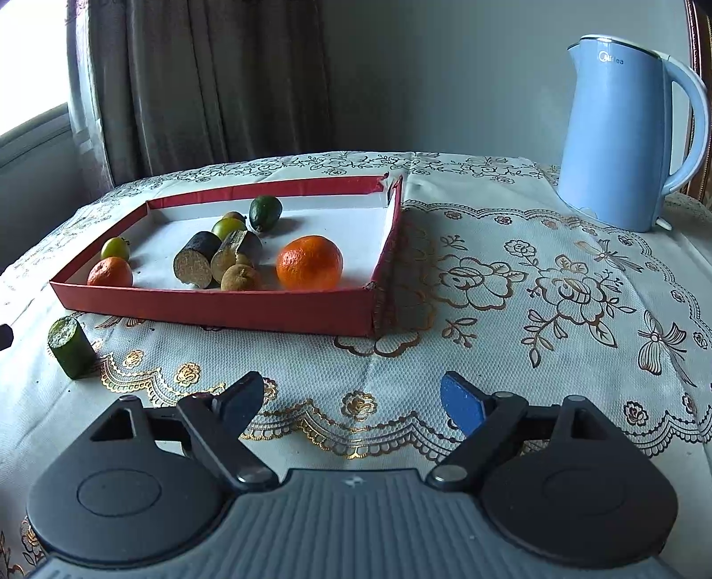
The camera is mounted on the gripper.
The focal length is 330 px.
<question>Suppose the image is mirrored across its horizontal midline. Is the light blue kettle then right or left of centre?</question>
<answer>right</answer>
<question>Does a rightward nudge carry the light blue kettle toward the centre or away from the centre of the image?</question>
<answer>away from the centre</answer>
